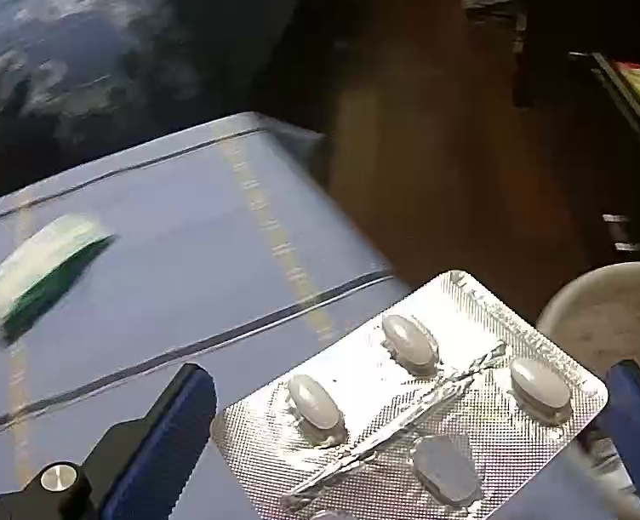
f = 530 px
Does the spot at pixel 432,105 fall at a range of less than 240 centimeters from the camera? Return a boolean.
True
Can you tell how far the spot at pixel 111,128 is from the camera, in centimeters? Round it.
45 centimeters.
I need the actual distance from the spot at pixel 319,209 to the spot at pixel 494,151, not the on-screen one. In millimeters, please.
1023 millimeters.
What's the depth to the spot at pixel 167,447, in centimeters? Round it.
9 centimeters.
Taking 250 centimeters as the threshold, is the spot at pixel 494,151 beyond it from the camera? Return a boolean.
False
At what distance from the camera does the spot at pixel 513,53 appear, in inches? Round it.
64 inches.
